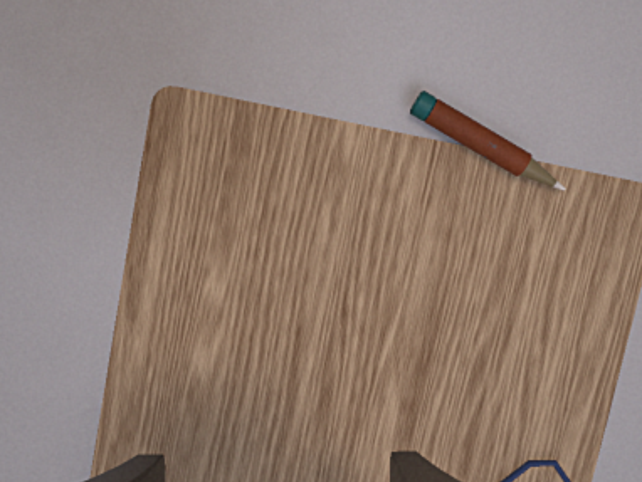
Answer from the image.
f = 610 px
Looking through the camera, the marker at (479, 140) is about 29.5 cm away.
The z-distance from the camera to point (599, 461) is 32.2 cm.
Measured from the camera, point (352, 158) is 30.7 cm away.
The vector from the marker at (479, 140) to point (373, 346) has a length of 11.6 cm.
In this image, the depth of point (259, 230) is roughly 30.9 cm.
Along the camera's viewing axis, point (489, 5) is 30.4 cm out.
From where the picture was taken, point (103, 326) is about 31.2 cm away.
